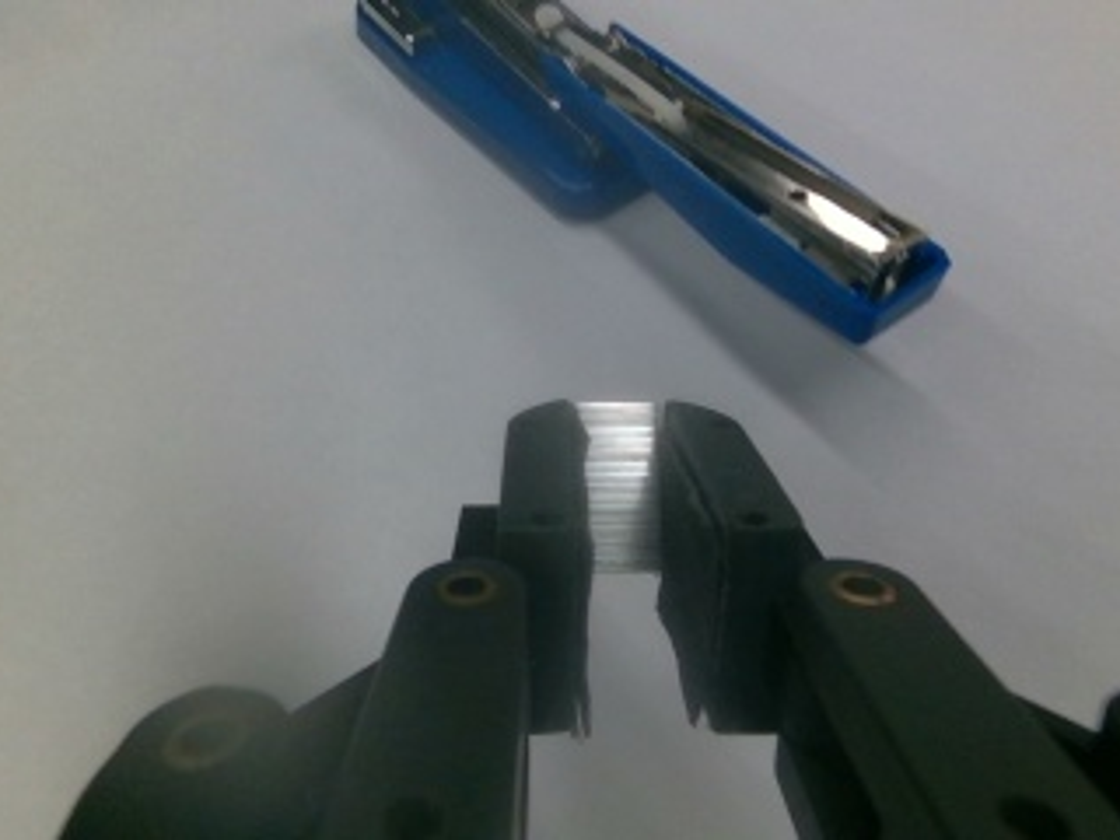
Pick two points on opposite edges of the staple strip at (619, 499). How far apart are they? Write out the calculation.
True size ≈ 2.2 cm
Endpoints: (617, 403), (621, 571)
Size in pixels = √((621 - 617)² + (571 - 403)²) = 168 px
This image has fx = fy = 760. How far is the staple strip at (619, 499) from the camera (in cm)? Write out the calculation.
Distance from the camera = focal length × true size / size in pixels = 760 × 2.2 / 168 = 10.0 cm
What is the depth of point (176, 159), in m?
0.240
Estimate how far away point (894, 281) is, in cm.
15.0
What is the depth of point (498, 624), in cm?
6.4
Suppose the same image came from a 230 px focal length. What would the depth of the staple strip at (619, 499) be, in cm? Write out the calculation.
Distance from the camera = focal length × true size / size in pixels = 230 × 2.2 / 168 = 3.0 cm
